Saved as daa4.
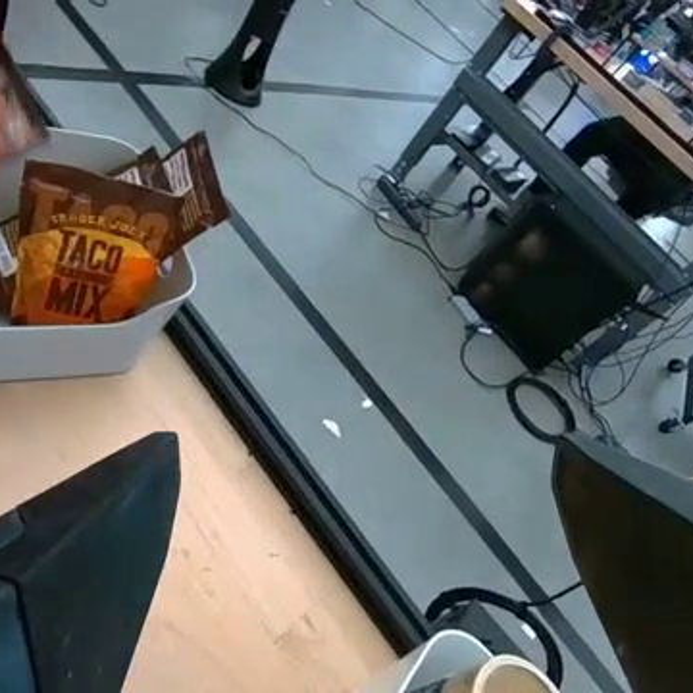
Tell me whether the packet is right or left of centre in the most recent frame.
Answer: Left.
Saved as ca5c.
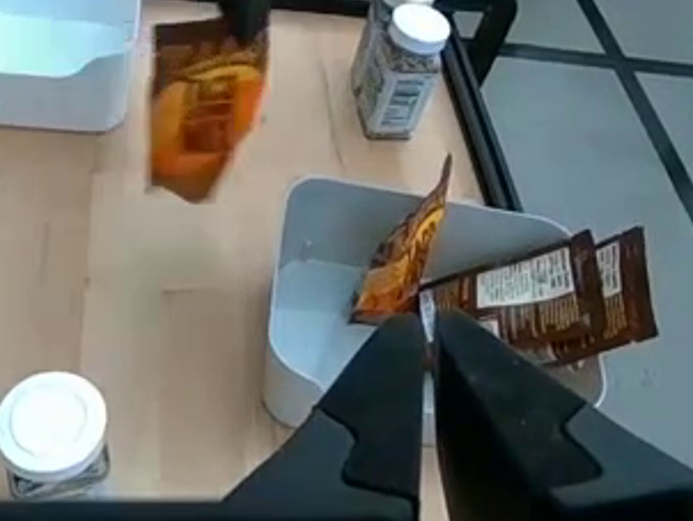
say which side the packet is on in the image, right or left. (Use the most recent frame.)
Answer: Left.
